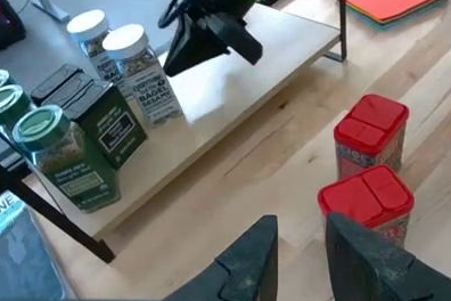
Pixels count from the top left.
Current distance from fingertips to the lid seen at (376, 118)?
=> 250mm
left or right of the gripper, the white-lidded jar seen at (145, 87)?
=> left
What's the remaining forward stroke to the white-lidded jar seen at (145, 87)?
=> 314mm
